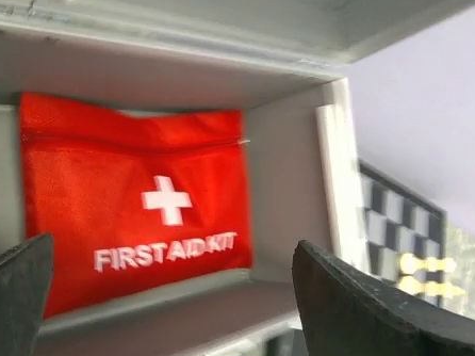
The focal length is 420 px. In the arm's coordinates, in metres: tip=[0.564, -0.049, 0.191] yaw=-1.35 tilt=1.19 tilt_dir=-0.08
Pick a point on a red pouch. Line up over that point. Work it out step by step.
Red pouch: pixel (140, 198)
Where the gripper would land: (55, 259)
Gap right in the image ≈ 0.054 m
Gap up in the image ≈ 0.043 m
Image right, in the arm's axes = (cos(yaw), sin(yaw)) = (cos(-1.35), sin(-1.35)) = (0.219, -0.976)
Image up, in the arm's axes = (-sin(yaw), cos(yaw)) = (0.976, 0.219)
Move = gap right × image right + gap up × image up = 0.054 × (0.219, -0.976) + 0.043 × (0.976, 0.219) = (0.054, -0.043) m
Target = tip + move = (0.564, -0.049) + (0.054, -0.043) = (0.618, -0.092) m
Distance to move = √(0.054² + (-0.043)²) = 0.069 m
Already lined up (within 0.02 m)? 0.069 ≥ 0.02, so no
